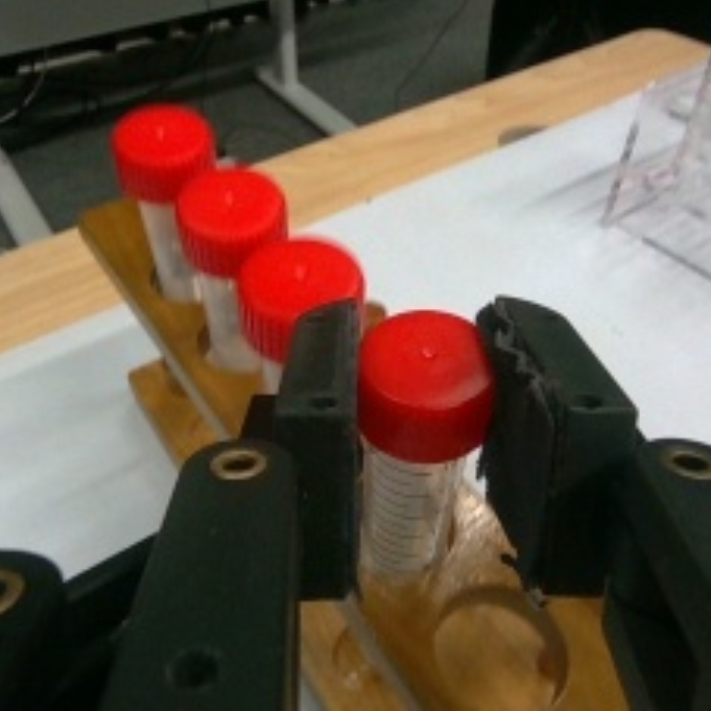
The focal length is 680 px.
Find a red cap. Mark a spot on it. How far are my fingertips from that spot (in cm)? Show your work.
Where the fingertips would meet: at (418, 381), depth ≈ 11.4 cm
Red cap: at (164, 155), depth ≈ 14.0 cm
Forward = object depth - fingertip depth = 14.0 - 11.4 = 2.6 cm
Right of the fingertips ≈ -5.0 cm
Down from the fingertips ≈ -4.5 cm
Straight-line distance = sqrt(forward^2 + right^2 + down^2) = sqrt(2.6^2 + (-5.0)^2 + (-4.5)^2) = 7.2 cm
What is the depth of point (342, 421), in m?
0.07
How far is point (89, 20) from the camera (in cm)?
146.4
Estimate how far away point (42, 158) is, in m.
1.57
